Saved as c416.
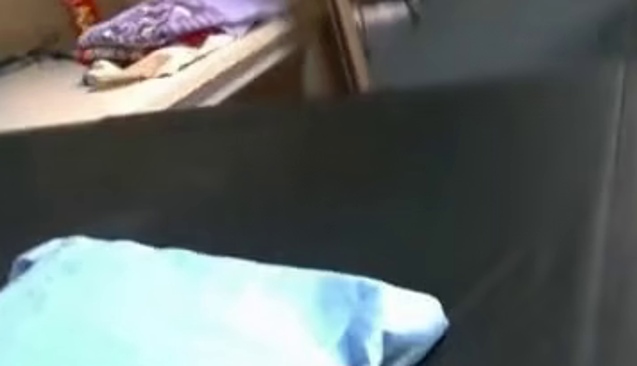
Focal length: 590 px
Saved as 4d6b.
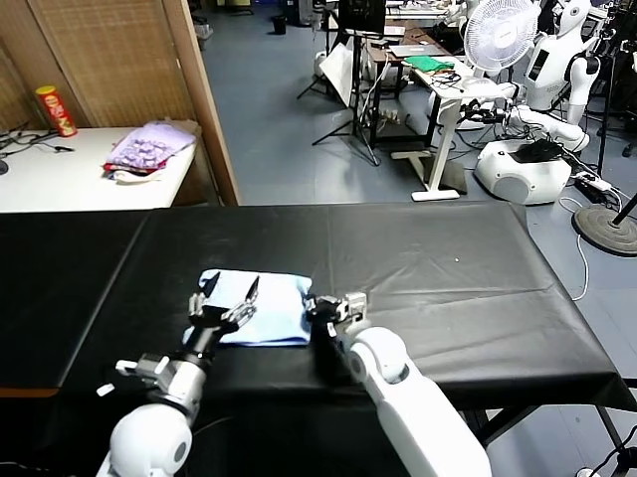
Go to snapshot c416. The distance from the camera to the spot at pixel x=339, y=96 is 20.9 in.
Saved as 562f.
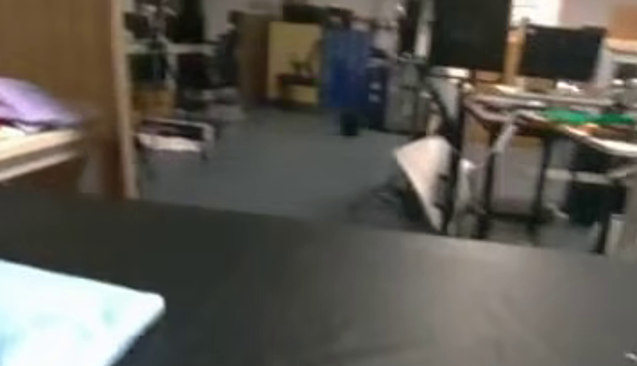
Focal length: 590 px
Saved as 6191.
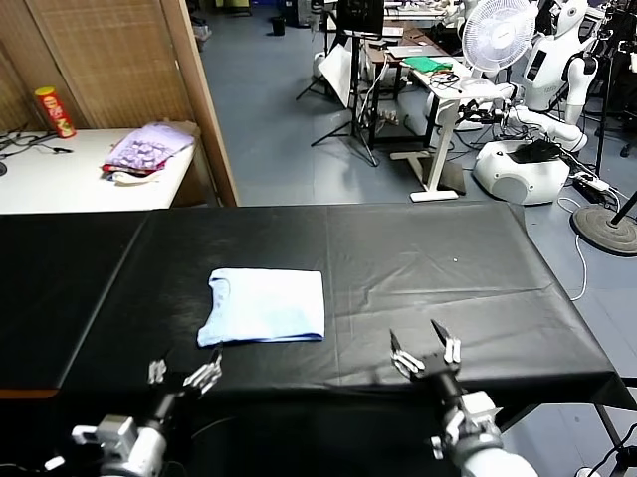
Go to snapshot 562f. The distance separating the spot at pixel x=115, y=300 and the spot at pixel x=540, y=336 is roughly 13.0 in.
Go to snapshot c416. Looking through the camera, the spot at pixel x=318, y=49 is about 46.2 in away.
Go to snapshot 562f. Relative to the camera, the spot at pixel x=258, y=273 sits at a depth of 21.7 in.
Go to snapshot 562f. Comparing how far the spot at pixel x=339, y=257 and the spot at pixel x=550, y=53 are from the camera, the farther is the spot at pixel x=550, y=53.
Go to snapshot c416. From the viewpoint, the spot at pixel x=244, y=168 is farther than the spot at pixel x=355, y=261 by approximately 6.2 in.
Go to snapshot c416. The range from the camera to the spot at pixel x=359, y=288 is 10.3 in.
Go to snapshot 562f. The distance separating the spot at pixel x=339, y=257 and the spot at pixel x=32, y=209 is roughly 14.5 in.
